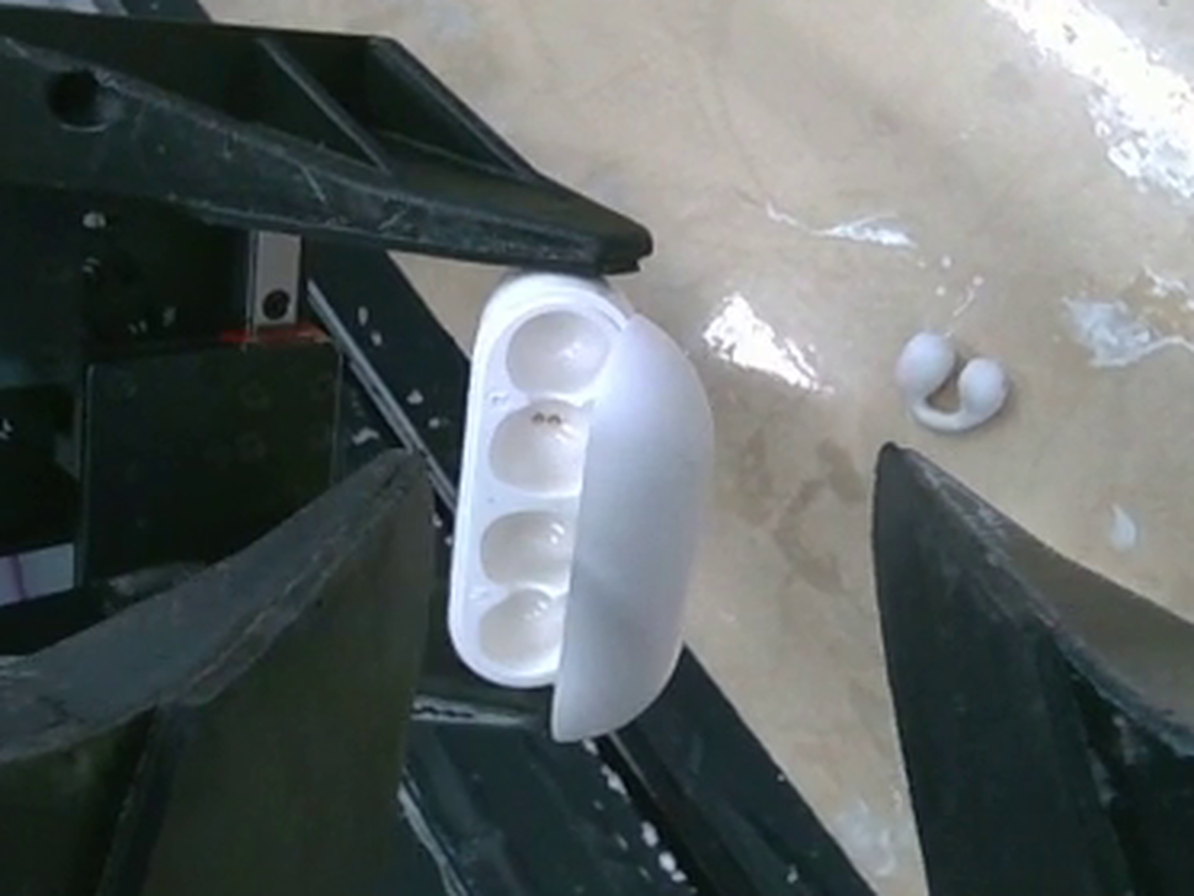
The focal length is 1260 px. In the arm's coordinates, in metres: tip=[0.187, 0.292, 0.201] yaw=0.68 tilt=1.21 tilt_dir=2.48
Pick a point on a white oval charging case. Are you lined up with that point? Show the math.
White oval charging case: pixel (587, 424)
Where the gripper would land if lowered vertically: (1061, 571)
Offset right in the image: about -0.020 m
Offset up in the image: about 0.011 m
Image right, in the arm's axes = (cos(yaw), sin(yaw)) = (cos(0.68), sin(0.68)) = (0.778, 0.629)
Image up, in the arm's axes = (-sin(yaw), cos(yaw)) = (-0.629, 0.778)
Move = offset right * image right + offset up * image up = -0.020 * (0.778, 0.629) + 0.011 * (-0.629, 0.778) = (-0.022, -0.004) m
Target = tip + move = (0.187, 0.292) + (-0.022, -0.004) = (0.165, 0.288) m
Length of the move = sqrt((-0.022)^2 + (-0.004)^2) = 0.022 m
Lined up (within 0.02 m)? 0.022 >= 0.02, so no
